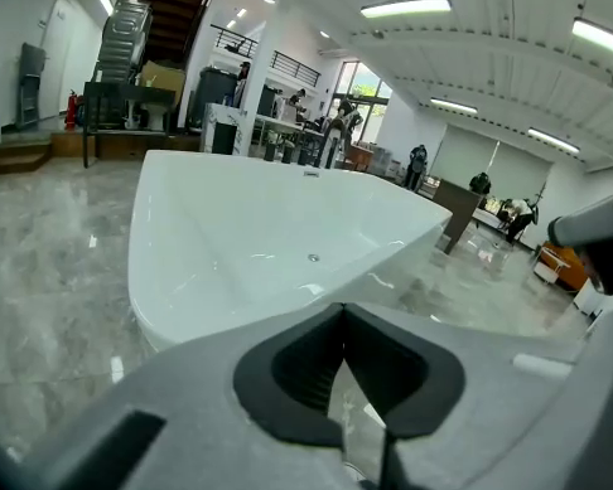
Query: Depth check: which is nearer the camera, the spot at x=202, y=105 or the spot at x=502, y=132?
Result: The spot at x=202, y=105.
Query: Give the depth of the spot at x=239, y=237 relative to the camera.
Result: ~0.88 meters.
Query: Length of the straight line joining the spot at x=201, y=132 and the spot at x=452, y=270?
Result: ~3.59 meters.
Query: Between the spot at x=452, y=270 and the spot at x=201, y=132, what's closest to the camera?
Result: The spot at x=452, y=270.
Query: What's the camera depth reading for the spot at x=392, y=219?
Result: ~1.28 meters.
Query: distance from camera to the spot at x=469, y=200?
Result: ~1.50 meters.
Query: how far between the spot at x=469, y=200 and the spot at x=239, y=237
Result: ~2.13 meters.
